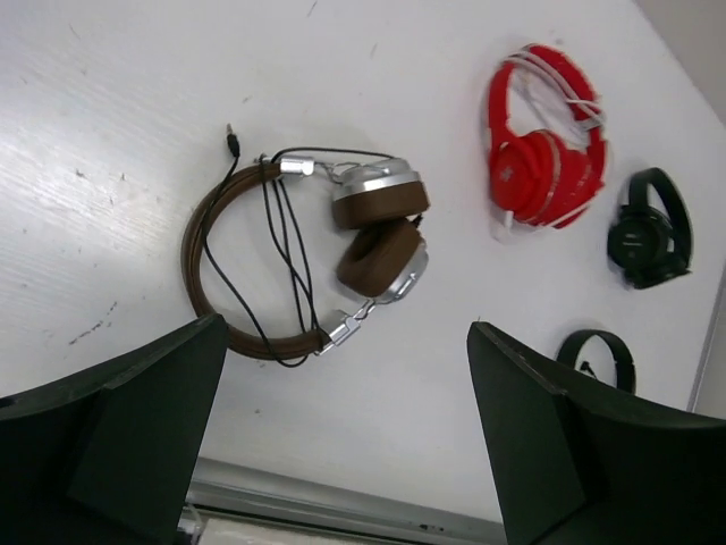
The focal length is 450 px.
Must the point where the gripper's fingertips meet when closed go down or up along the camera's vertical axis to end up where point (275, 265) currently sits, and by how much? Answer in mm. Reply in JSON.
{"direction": "up", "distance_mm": 26}

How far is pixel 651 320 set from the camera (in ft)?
2.15

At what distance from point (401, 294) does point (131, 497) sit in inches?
10.97

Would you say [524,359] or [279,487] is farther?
[279,487]

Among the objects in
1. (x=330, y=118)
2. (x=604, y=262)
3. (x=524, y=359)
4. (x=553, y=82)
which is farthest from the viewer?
(x=604, y=262)

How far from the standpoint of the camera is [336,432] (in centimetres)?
40.5

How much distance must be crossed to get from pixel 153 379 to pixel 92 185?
10.20 inches

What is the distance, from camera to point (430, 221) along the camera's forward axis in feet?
1.46

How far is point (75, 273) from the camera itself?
30.0 cm

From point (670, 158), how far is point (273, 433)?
2.236ft

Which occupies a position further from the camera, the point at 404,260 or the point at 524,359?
the point at 404,260

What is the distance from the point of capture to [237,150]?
0.34 meters

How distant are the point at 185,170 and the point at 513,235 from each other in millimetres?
350

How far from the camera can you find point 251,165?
1.166 feet

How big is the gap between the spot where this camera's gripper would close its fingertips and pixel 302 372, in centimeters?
25.0

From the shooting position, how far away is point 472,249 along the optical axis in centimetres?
47.5

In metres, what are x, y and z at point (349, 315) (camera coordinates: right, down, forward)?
(-0.011, 0.032, 0.368)

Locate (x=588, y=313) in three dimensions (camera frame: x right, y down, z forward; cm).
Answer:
(29.4, 4.9, 57.8)

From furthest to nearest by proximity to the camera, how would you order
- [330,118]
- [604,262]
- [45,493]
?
[604,262] → [330,118] → [45,493]

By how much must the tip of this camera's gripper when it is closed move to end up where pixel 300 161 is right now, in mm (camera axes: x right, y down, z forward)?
(-41, -103, 184)

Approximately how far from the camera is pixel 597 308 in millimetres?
589

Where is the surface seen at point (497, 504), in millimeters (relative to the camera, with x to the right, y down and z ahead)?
(156, 264, 512)

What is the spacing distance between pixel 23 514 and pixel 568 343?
56.7 centimetres

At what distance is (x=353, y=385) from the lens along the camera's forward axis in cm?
41.1

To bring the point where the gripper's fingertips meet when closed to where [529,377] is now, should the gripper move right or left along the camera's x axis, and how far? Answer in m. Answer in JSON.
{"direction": "right", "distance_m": 0.041}

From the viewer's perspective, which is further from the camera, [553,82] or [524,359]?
[553,82]

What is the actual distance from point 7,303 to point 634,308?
71.0 cm
